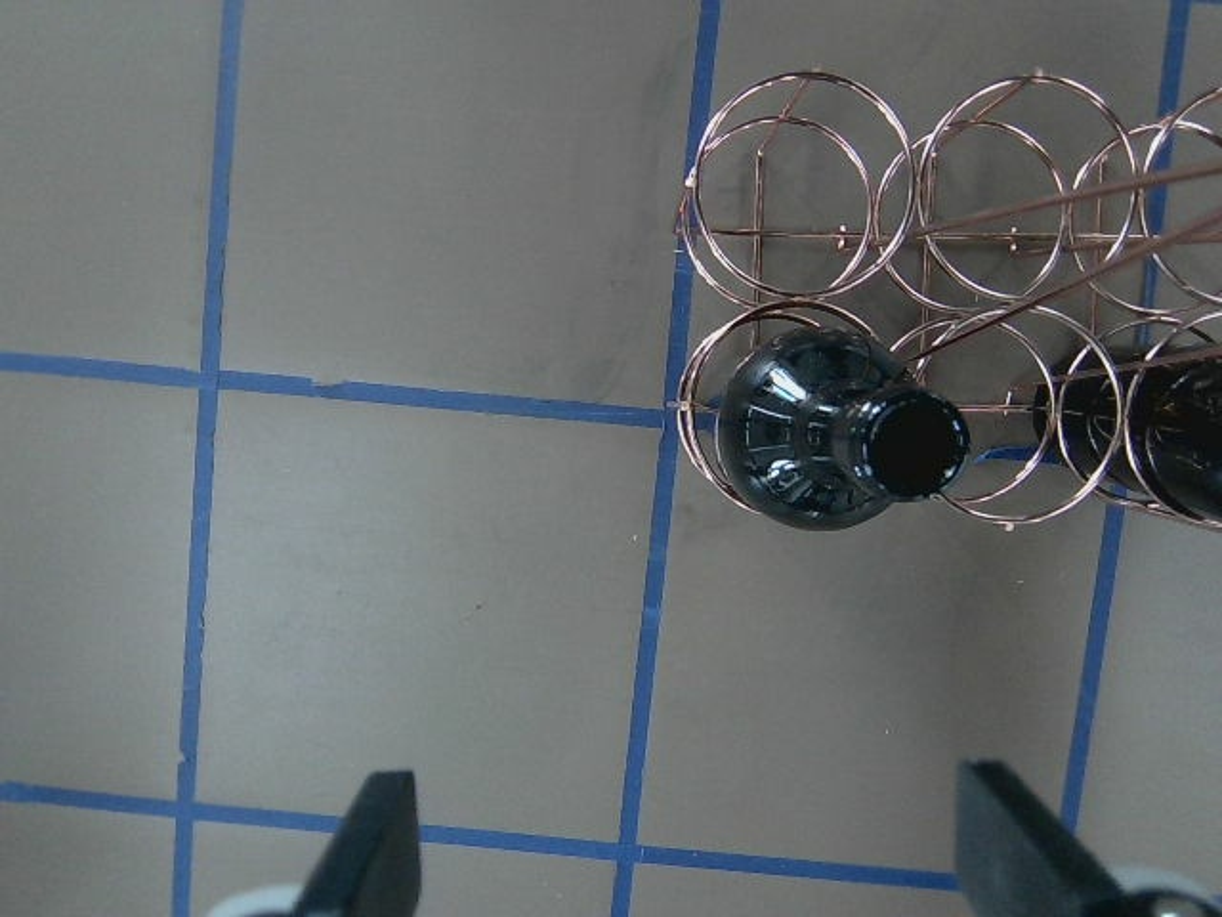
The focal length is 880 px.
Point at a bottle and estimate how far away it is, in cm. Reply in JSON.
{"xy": [842, 444], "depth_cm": 23.1}
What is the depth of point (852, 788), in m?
0.480
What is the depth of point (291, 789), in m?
0.483
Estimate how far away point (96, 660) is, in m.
0.478
